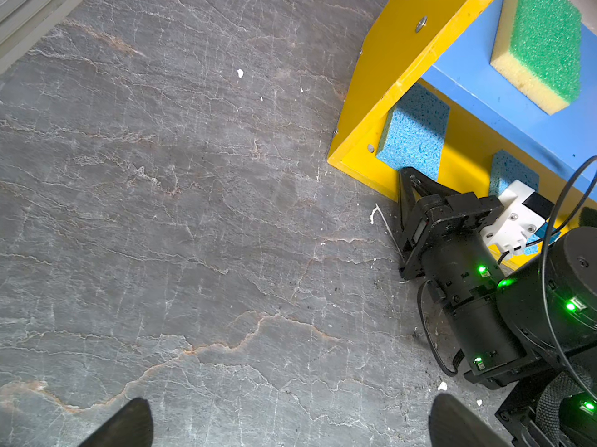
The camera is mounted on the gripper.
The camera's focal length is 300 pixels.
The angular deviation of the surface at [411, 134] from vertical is 88°.
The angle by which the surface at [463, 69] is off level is 1°.
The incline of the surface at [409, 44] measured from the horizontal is 89°.
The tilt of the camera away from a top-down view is 29°.
